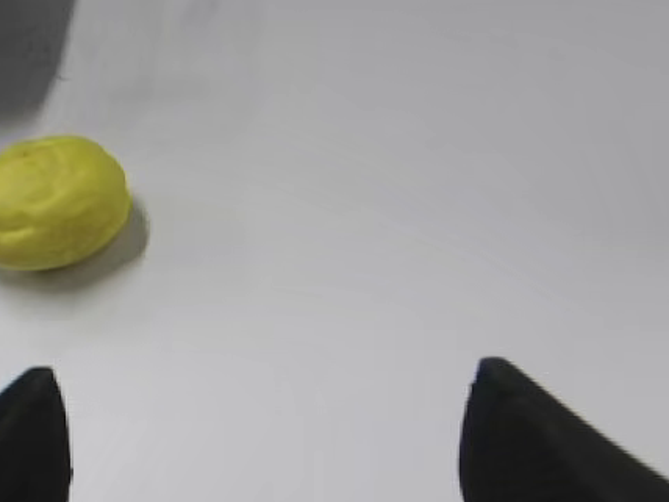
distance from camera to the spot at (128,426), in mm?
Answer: Approx. 346 millimetres.
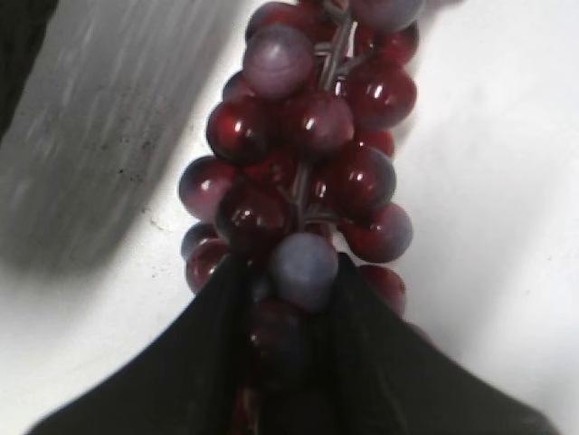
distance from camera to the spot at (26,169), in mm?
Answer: Approx. 145 millimetres.
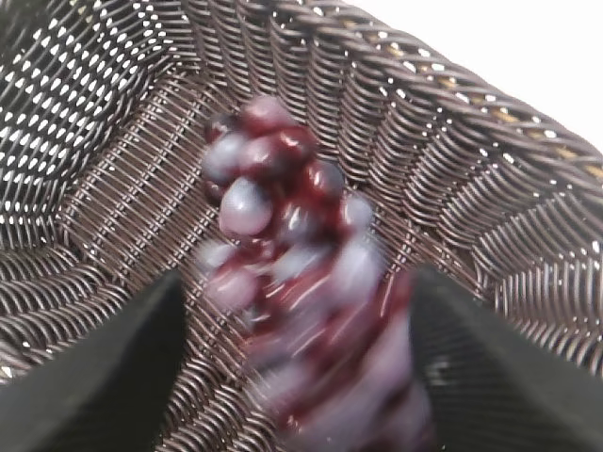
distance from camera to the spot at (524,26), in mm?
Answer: Approx. 263 millimetres.
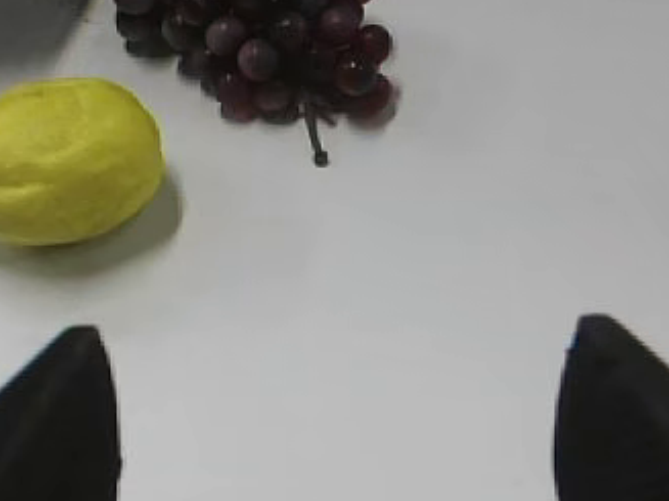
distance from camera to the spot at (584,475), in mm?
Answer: Approx. 112 millimetres.
